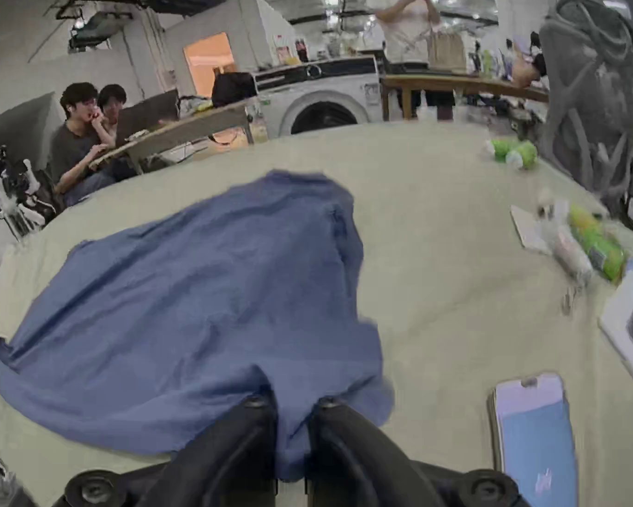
Prompt: Give me the depth of point column 449, row 429. (in cm)
Response: 14.3

Prompt: Distance of point column 395, row 358 from the lens? (in cm)
Response: 19.6

Prompt: What's the distance from my viewpoint to point column 154, row 169? (in cm)
Response: 146.5

Prompt: Work out how far point column 380, row 423 is from the camera's viewpoint. (in cm)
Response: 15.5

Prompt: Compute the depth difference, point column 365, row 89 minus point column 328, row 259. (in cm)
Response: 80.5

Prompt: Would you say point column 304, row 216 sits under 79cm away from the camera?
Response: yes

